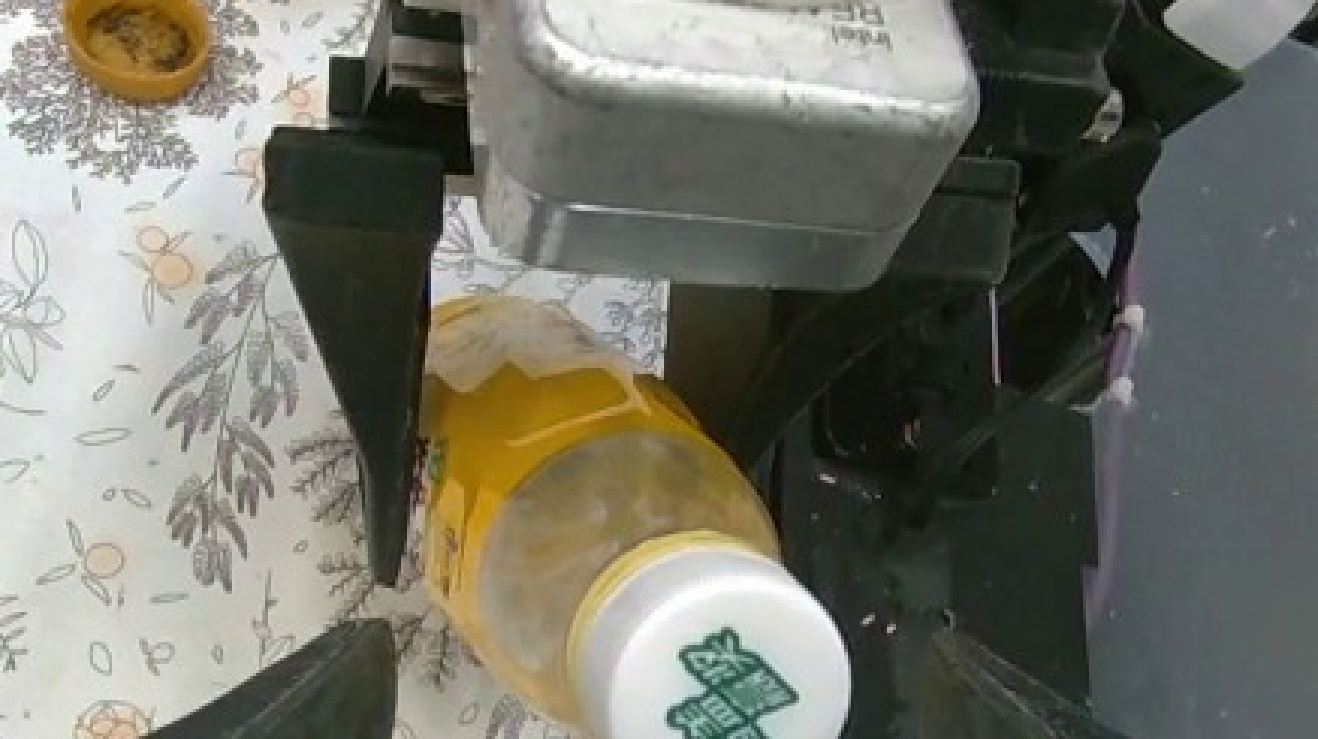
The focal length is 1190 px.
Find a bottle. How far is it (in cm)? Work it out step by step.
Pixel: (553, 447)
Opposite edges: (489, 662), (722, 456)
Apparent span = √((722 - 489)² + (662 - 456)²) = 311 px
True span ≈ 4.7 cm
Depth = focal length · true span / apparent span = 1190 · 4.7 / 311 = 18.0 cm
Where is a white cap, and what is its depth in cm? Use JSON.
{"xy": [713, 668], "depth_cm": 12.8}
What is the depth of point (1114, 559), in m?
0.43
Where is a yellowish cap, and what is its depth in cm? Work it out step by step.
Pixel: (137, 31)
Opposite edges: (67, 36), (212, 36)
Apparent span = 212 - 67 = 145 px
True span ≈ 4.1 cm
Depth = focal length · true span / apparent span = 1190 · 4.1 / 145 = 33.6 cm
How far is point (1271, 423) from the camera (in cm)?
49.5
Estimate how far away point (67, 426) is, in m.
0.31
